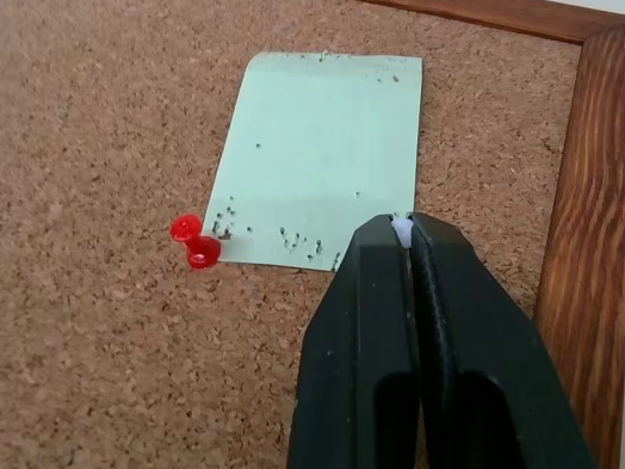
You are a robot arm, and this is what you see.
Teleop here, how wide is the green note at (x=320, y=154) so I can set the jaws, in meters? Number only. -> 0.051
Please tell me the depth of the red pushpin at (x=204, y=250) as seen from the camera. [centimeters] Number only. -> 10.5
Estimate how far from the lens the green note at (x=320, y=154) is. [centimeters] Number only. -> 11.8
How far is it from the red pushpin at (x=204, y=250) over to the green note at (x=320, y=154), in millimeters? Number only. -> 36
